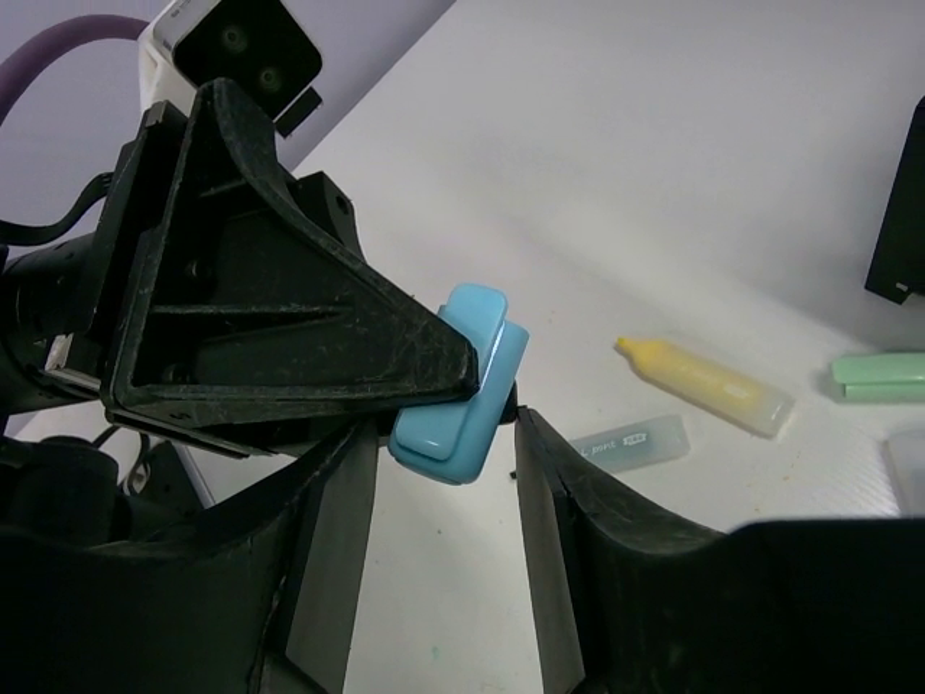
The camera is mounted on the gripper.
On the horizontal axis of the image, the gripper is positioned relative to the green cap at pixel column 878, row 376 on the left.
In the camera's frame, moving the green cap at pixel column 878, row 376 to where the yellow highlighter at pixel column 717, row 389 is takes 6.4 cm left, 0.8 cm down and 3.3 cm forward.
